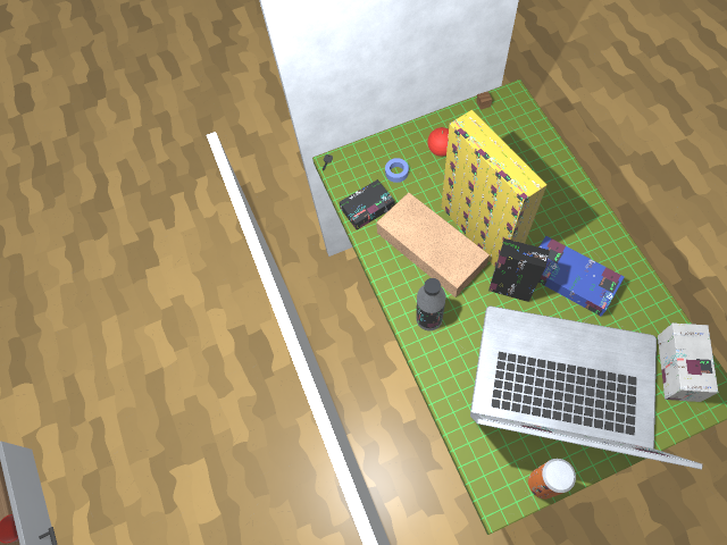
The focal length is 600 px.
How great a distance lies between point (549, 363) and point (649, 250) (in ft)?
3.449

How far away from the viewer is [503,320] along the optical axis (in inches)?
47.43

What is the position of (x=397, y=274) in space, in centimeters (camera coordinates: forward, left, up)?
(127.6, -7.2, -0.3)

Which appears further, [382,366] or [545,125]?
[382,366]

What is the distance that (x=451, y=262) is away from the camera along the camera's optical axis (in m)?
1.224

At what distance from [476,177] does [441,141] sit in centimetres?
27.1

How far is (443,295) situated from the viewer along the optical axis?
1.110 meters

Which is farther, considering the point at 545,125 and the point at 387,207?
the point at 545,125

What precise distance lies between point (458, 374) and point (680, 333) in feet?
1.373

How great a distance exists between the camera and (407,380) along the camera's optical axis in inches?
73.29

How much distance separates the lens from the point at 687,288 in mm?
1925

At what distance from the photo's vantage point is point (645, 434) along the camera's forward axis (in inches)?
43.12

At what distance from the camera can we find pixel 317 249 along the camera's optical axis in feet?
6.806

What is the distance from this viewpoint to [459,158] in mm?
1120

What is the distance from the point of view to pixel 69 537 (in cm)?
173.8

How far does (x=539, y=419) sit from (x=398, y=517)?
0.750 m

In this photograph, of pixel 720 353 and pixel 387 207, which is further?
pixel 720 353

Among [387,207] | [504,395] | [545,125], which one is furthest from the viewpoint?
[545,125]

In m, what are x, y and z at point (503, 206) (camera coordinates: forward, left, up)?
(1.073, -0.251, 0.119)

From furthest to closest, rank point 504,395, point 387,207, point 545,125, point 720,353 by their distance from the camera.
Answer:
point 720,353 → point 545,125 → point 387,207 → point 504,395

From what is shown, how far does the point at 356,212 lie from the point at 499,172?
0.380m

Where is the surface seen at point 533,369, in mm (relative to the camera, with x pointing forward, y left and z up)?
(1158, -329, -188)

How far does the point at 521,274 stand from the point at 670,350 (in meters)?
0.311
